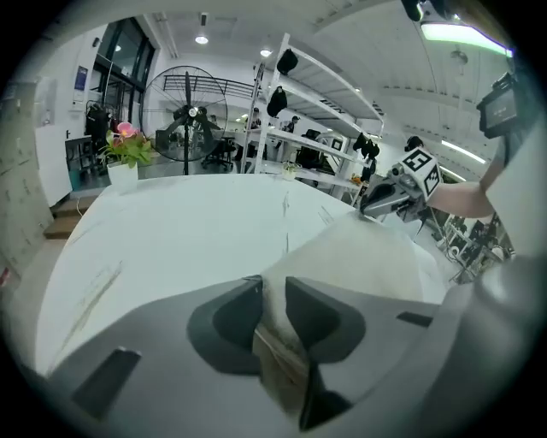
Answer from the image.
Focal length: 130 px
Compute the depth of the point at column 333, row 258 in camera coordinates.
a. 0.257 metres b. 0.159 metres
b
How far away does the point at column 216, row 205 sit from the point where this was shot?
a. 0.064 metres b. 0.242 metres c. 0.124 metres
b
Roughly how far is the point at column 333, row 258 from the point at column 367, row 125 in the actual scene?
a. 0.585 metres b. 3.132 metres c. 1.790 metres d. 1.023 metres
b
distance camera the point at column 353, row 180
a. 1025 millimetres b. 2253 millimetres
b
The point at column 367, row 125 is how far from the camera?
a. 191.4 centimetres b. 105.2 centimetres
a
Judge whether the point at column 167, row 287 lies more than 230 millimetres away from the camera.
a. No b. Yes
a
